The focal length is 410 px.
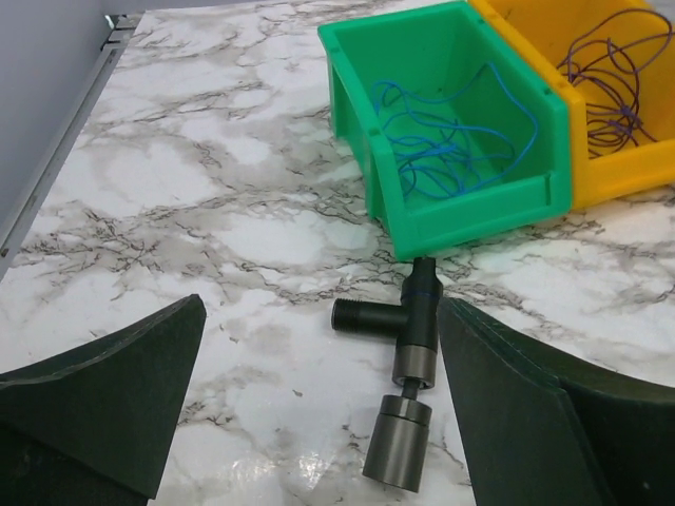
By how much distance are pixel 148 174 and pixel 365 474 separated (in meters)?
0.286

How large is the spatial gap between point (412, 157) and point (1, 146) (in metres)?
0.362

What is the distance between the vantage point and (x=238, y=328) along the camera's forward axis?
0.262 m

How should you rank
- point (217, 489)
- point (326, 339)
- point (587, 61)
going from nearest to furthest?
1. point (217, 489)
2. point (326, 339)
3. point (587, 61)

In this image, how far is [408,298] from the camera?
0.800ft

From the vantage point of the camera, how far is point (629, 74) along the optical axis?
0.319 metres

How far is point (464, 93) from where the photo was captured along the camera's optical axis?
34.1 cm

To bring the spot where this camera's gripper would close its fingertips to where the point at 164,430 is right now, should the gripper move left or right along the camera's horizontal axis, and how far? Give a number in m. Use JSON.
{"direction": "left", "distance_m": 0.044}

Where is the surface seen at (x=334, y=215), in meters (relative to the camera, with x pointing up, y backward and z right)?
(0.032, -0.309, -0.004)

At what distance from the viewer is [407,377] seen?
0.721ft

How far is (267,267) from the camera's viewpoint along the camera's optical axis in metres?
0.287

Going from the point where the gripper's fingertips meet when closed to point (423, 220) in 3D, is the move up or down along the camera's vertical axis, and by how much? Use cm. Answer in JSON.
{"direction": "up", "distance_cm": 4.1}

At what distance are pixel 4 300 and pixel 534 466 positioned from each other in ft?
1.107

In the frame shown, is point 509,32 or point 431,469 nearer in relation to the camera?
point 431,469

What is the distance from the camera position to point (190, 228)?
12.18 inches

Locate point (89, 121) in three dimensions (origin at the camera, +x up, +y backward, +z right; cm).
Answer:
(13.0, -38.9, -23.9)

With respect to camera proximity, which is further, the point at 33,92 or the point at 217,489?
the point at 33,92

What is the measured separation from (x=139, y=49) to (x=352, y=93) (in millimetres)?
328

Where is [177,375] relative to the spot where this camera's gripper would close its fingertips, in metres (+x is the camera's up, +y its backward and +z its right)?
(-0.018, 0.023, -0.044)

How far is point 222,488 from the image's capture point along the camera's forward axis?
0.699 ft

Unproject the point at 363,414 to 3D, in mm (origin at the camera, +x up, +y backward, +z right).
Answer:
(-87, -229, 13)

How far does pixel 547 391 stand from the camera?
7.7 cm

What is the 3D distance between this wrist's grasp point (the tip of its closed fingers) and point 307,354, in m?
0.110

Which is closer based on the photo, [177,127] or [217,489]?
[217,489]

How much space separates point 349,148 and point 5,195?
307mm

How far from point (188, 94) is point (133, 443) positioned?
1.243 ft

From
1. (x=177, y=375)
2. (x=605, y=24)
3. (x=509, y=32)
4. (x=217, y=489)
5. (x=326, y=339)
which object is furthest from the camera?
(x=605, y=24)
